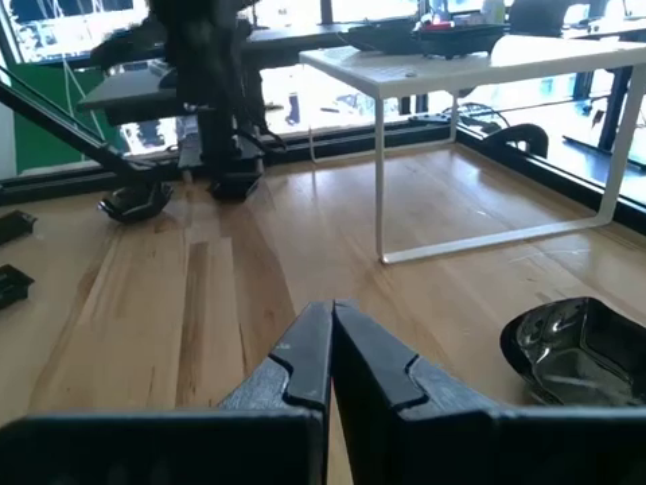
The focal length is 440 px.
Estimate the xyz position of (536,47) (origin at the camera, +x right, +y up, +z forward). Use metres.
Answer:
(0.189, 0.174, 0.400)

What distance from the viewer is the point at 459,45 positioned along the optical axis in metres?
0.39

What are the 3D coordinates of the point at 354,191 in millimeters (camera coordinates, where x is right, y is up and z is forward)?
(38, 63, 549)

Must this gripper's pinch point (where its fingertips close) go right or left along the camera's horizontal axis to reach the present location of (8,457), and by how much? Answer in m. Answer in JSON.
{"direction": "left", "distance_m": 0.028}

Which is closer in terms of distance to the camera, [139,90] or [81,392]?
[81,392]

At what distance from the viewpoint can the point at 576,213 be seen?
1.491 feet

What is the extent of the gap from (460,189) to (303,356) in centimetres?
49.1

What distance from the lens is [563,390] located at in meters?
0.25

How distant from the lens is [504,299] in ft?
1.11

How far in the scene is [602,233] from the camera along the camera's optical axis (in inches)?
16.34

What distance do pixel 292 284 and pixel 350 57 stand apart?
0.28 metres

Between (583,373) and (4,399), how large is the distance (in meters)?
0.36

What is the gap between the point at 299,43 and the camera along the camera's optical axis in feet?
3.39

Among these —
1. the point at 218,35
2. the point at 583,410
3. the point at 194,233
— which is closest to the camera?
the point at 583,410

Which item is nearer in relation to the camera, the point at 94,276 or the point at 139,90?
the point at 94,276

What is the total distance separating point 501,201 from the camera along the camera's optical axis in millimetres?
494

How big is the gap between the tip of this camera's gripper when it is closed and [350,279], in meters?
0.27

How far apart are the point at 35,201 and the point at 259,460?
0.71 meters

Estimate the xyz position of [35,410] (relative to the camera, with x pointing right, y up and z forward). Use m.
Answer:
(-0.183, -0.107, 0.263)

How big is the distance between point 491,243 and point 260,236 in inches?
8.87

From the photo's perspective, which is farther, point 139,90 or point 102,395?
point 139,90

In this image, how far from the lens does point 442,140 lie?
2.304ft

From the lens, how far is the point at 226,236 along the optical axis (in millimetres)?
462

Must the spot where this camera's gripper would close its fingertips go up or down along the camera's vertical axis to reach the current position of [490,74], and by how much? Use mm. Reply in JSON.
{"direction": "up", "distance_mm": 145}

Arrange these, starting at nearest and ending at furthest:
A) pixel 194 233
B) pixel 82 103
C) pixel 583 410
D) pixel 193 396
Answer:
pixel 583 410, pixel 193 396, pixel 194 233, pixel 82 103

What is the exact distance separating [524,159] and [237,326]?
42.7 cm

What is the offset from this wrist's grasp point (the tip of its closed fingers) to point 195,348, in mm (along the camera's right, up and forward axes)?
(-95, -57, 198)
